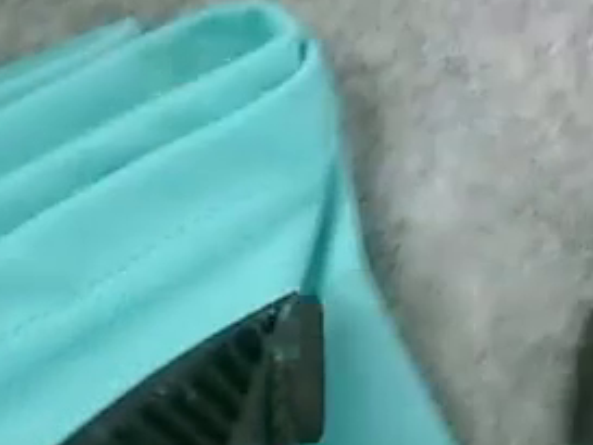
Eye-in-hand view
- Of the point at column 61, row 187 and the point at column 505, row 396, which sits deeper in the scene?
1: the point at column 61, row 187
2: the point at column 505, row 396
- 2: the point at column 505, row 396
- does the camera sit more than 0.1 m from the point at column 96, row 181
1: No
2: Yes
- 2: Yes
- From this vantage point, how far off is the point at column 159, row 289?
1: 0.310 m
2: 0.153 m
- 2: 0.153 m
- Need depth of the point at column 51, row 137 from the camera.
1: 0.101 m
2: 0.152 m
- 2: 0.152 m
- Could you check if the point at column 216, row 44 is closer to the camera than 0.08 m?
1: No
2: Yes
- 1: No
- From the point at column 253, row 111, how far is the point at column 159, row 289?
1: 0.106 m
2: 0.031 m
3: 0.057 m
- 2: 0.031 m
